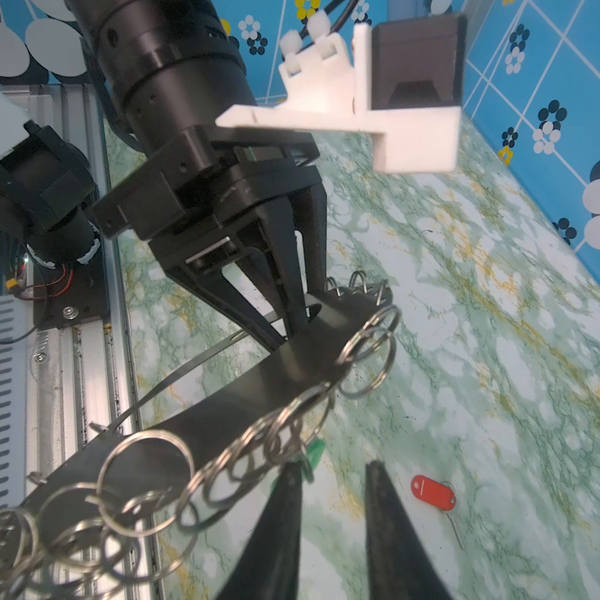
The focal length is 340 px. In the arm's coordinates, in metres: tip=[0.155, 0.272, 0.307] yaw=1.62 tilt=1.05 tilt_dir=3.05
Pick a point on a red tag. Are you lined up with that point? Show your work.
Red tag: pixel (432, 492)
Spot straight below the gripper: (259, 508)
Offset right in the image ≈ 0.180 m
Offset up in the image ≈ 0.012 m
Image right, in the arm's axes = (cos(yaw), sin(yaw)) = (cos(1.62), sin(1.62)) = (-0.049, 0.999)
Image up, in the arm's axes = (-sin(yaw), cos(yaw)) = (-0.999, -0.049)
Move = offset right × image right + offset up × image up = 0.180 × (-0.049, 0.999) + 0.012 × (-0.999, -0.049) = (-0.021, 0.179) m
New position = tip + move = (0.155, 0.272) + (-0.021, 0.179) = (0.134, 0.451) m
Distance to move = √((-0.021)² + 0.179²) = 0.180 m
Lined up (within 0.02 m)? 0.180 ≥ 0.02, so no
